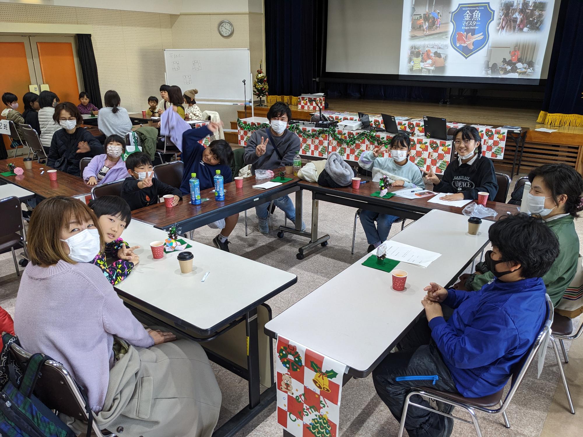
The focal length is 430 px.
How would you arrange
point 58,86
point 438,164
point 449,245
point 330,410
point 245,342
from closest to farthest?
point 330,410, point 245,342, point 449,245, point 438,164, point 58,86

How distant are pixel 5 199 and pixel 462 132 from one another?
136 inches

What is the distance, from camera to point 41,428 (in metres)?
1.39

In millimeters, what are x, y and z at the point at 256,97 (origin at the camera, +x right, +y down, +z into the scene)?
(-829, -2882, 10281)

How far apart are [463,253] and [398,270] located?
0.56 meters

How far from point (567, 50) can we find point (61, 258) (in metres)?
8.18

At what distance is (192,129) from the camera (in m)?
3.97

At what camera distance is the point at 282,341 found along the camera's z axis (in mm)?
1688

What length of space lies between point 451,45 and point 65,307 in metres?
9.33

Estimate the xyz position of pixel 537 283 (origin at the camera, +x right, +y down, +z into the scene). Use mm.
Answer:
(895, 236, 1571)

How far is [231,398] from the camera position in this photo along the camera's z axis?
2346 mm

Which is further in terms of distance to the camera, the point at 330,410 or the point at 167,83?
the point at 167,83

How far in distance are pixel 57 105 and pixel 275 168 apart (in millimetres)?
2337

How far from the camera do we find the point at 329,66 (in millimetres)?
11195

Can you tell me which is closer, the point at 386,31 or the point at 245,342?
the point at 245,342

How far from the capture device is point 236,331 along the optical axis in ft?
6.88

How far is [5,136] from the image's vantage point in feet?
27.1

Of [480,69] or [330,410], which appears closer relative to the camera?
[330,410]

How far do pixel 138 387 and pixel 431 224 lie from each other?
206 cm

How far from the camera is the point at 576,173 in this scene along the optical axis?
7.55ft

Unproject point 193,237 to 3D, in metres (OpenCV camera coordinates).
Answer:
(-1.01, 0.20, 4.49)

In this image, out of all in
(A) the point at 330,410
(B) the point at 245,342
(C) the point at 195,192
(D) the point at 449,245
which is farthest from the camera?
(C) the point at 195,192

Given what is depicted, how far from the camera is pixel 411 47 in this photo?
947cm
